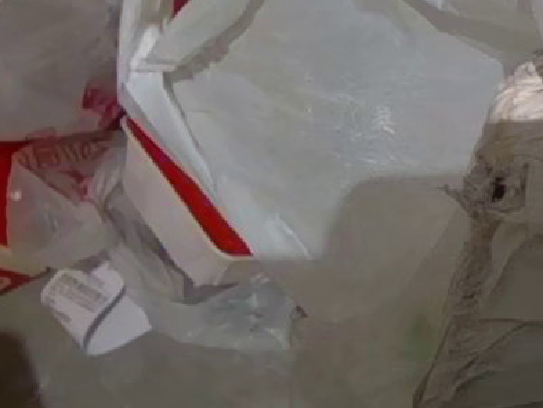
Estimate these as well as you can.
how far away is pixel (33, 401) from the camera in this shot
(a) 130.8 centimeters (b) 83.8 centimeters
b
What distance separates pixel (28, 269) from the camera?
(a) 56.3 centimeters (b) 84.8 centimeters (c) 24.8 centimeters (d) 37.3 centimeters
b
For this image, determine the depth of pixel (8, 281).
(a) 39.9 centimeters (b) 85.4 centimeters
b
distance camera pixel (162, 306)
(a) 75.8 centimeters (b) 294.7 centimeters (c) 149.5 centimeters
a
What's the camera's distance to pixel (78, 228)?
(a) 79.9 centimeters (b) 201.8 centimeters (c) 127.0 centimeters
a
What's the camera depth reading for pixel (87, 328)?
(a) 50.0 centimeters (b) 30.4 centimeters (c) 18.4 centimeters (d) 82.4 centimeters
d
